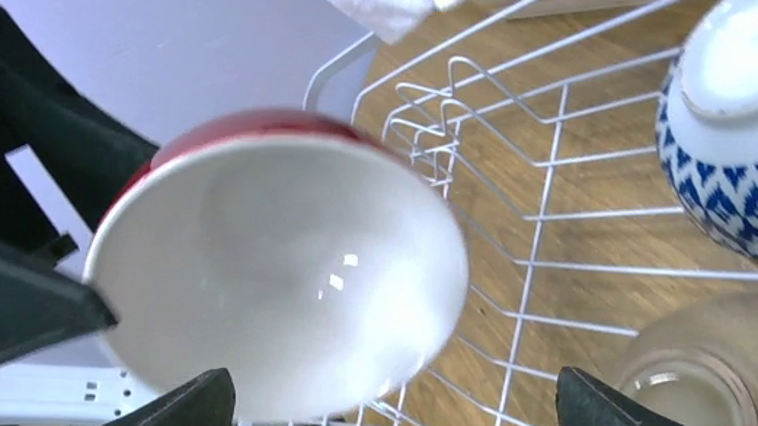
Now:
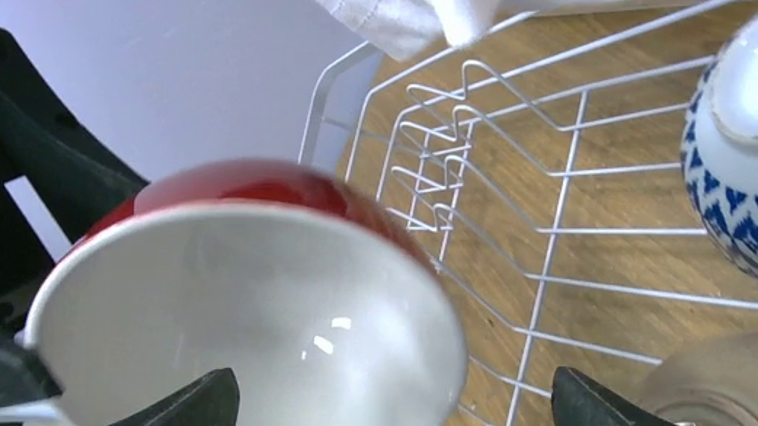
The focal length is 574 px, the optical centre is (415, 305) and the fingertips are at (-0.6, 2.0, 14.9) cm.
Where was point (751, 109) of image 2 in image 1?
[716, 86]
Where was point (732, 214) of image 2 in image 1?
[703, 186]
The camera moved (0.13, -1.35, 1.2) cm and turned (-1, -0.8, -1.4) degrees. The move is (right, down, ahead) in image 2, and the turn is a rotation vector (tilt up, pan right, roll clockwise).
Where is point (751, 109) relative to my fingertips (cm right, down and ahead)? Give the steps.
Same point in image 1: (716, 86)
Lens distortion: small
Without the rotation = (716, 86) rotated by (1, 0.8, 1.4) degrees = (734, 80)
Disparity in y = 80 − 109 = -29 px
Pixels from centre = 80 − 305 = -225 px
Depth = (focal length × move down − pixels from centre × move ahead) ÷ disparity = (574 × (-1.35) − (-225) × 1.2) ÷ (-29) = (-774.9 − (-270)) ÷ (-29) = -504.9 ÷ (-29) = 17.4 cm
Right of the camera = (x − centre x) × depth ÷ focal length = (751 − 415) × 17.4 ÷ 574 = 10.2 cm
Down from the camera = (y − centre y) × depth ÷ focal length = (109 − 305) × 17.4 ÷ 574 = -5.9 cm
From the fingertips = (right, down, depth) − fingertips = (10.2, -5.9, 17.4) − (-0.6, 2.0, 14.9) = (10.8, -7.9, 2.5) cm
Between the fingers? no
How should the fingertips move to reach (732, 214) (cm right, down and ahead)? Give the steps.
Same point in image 1: (703, 186)
Lens distortion: small
Without the rotation = (703, 186) rotated by (1, 0.8, 1.4) degrees = (717, 182)
Disparity in y = 182 − 214 = -32 px
Pixels from centre = 182 − 305 = -123 px
Depth = (focal length × move down − pixels from centre × move ahead) ÷ disparity = (574 × (-1.35) − (-123) × 1.2) ÷ (-32) = (-774.9 − (-147.6)) ÷ (-32) = -627.3 ÷ (-32) = 19.6 cm
Right of the camera ≈ 11.0 cm
Down from the camera ≈ -3.2 cm
From the fingertips = (right, down, depth) − fingertips = (11.0, -3.2, 19.6) − (-0.6, 2.0, 14.9) = (11.6, -5.2, 4.7) cm
Between the fingers? no
